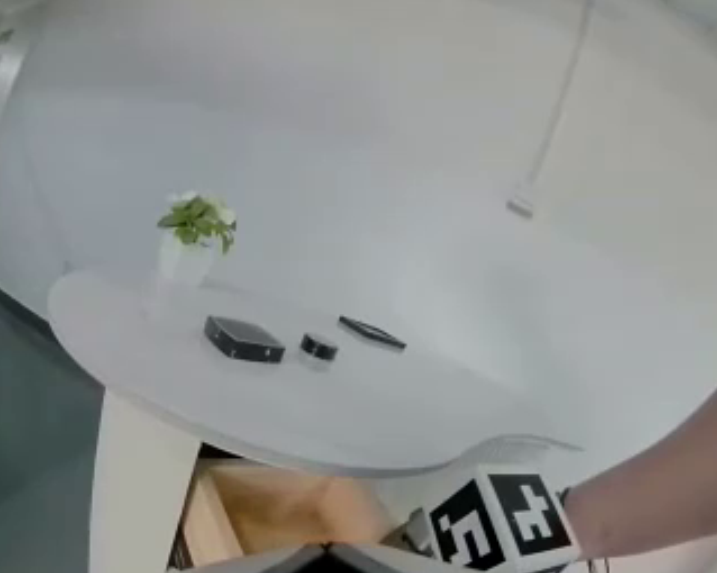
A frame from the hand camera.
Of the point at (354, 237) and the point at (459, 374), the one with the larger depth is the point at (354, 237).
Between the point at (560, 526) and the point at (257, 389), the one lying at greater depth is the point at (257, 389).
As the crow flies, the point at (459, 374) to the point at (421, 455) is 0.648 meters.
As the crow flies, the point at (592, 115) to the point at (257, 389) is 1.453 meters.
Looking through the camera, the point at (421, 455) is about 0.252 meters away.
